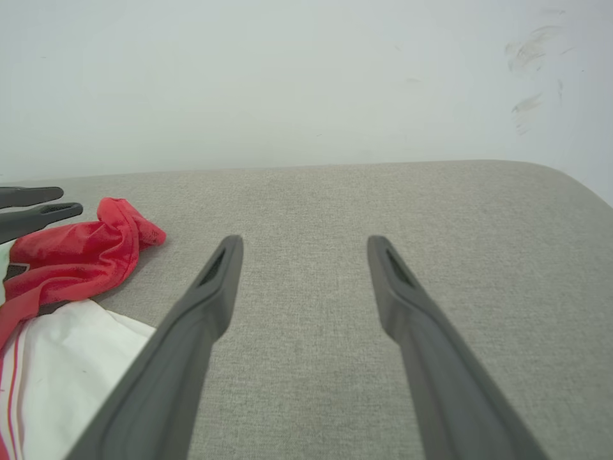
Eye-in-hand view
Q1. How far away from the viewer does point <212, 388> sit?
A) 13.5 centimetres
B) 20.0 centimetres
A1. B) 20.0 centimetres

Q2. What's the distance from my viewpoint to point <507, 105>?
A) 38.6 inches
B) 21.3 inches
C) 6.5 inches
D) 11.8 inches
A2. B) 21.3 inches

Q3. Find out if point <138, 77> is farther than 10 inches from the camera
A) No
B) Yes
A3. B) Yes

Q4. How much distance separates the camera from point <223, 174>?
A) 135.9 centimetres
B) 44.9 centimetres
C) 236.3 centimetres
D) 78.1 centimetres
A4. B) 44.9 centimetres

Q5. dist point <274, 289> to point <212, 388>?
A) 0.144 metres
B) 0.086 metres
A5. B) 0.086 metres

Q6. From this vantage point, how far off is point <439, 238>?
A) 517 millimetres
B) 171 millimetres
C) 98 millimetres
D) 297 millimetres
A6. D) 297 millimetres

